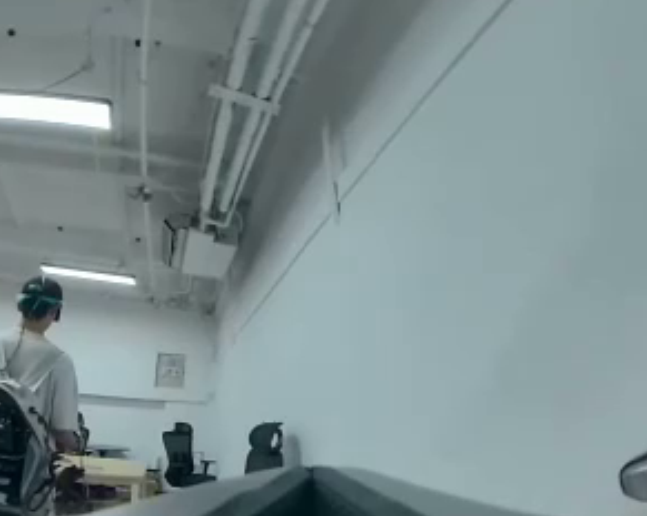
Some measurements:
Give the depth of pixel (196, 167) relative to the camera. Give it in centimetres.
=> 312.5
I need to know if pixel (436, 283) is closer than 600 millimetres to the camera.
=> no
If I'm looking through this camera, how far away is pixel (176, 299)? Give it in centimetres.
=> 508.1
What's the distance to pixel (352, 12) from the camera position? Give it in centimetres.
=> 181.1
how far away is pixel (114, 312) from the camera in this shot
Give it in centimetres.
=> 459.2
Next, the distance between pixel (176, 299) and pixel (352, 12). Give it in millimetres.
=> 4648
